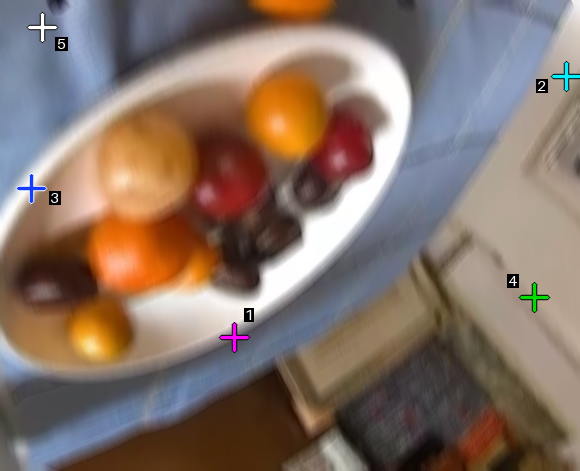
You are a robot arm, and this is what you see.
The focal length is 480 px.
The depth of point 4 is 1418 millimeters.
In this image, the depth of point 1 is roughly 510 millimeters.
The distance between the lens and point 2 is 1121 millimeters.
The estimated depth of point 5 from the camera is 132 millimeters.
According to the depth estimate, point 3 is 138 millimeters from the camera.
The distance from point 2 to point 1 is 1165 millimeters.
